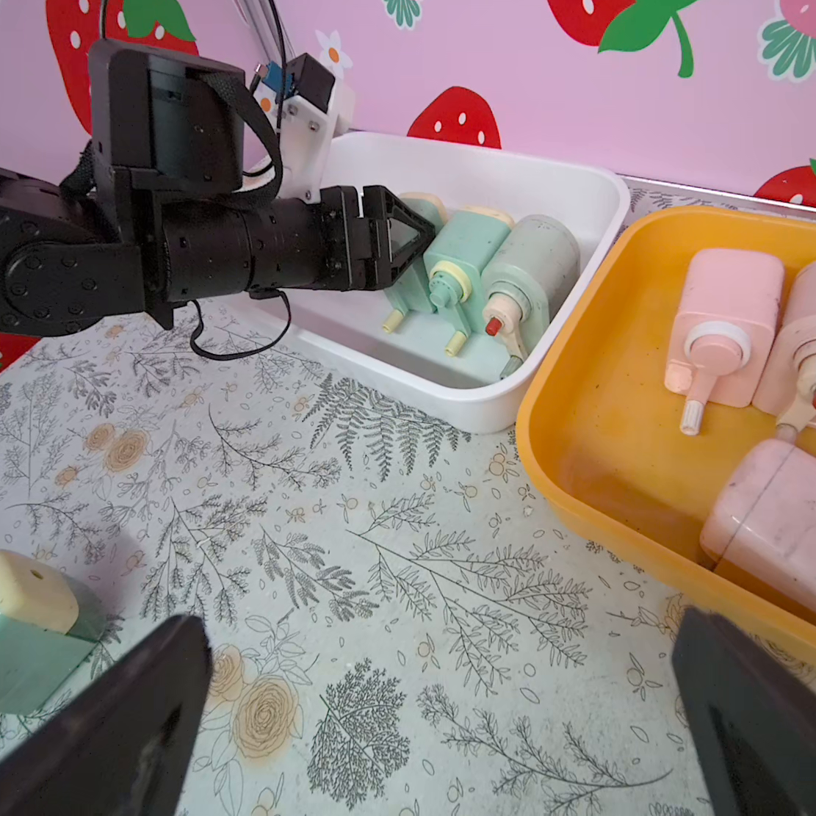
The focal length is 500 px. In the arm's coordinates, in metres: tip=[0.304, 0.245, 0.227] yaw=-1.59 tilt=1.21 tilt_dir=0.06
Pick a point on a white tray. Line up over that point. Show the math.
White tray: at (528, 178)
Where the gripper would land: (527, 774)
Offset right in the picture ≈ 0.053 m
Offset up in the picture ≈ 0.403 m
Picture right, in the arm's axes = (cos(yaw), sin(yaw)) = (cos(-1.59), sin(-1.59)) = (-0.019, -1.000)
Picture up, in the arm's axes = (-sin(yaw), cos(yaw)) = (1.000, -0.019)
Move = offset right * picture right + offset up * picture up = 0.053 * (-0.019, -1.000) + 0.403 * (1.000, -0.019) = (0.402, -0.061) m
New position = tip + move = (0.304, 0.245) + (0.402, -0.061) = (0.706, 0.184) m
Distance to move = sqrt(0.402^2 + (-0.061)^2) = 0.407 m
Already lined up (within 0.02 m)? 0.407 >= 0.02, so no
